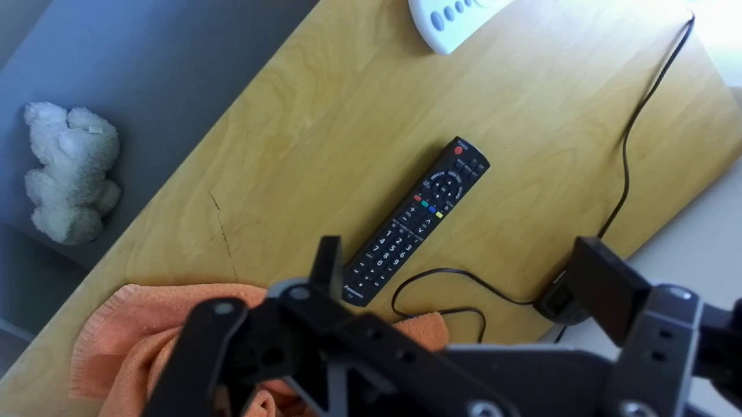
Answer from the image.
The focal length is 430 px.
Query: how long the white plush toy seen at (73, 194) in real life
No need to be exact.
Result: 175 mm
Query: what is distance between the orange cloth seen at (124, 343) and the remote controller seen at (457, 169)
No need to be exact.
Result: 386 mm
